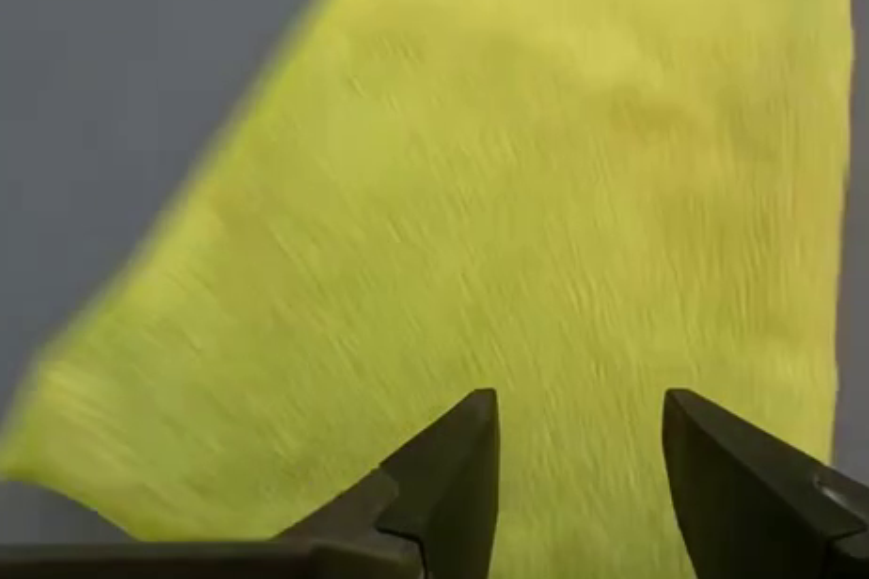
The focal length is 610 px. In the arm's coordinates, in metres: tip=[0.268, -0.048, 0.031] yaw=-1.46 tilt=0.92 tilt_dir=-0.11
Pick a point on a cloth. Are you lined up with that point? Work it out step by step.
Cloth: pixel (538, 215)
Spot straight below the gripper: (540, 462)
Offset right in the picture ≈ -0.002 m
Offset up in the picture ≈ 0.061 m
Picture right, in the arm's axes = (cos(yaw), sin(yaw)) = (cos(-1.46), sin(-1.46)) = (0.111, -0.994)
Picture up, in the arm's axes = (-sin(yaw), cos(yaw)) = (0.994, 0.111)
Move = offset right · picture right + offset up · picture up = -0.002 · (0.111, -0.994) + 0.061 · (0.994, 0.111) = (0.060, 0.009) m
New position = tip + move = (0.268, -0.048) + (0.060, 0.009) = (0.328, -0.039) m
Length of the move = √(0.060² + 0.009²) = 0.061 m
Lined up (within 0.02 m)? 0.061 ≥ 0.02, so no
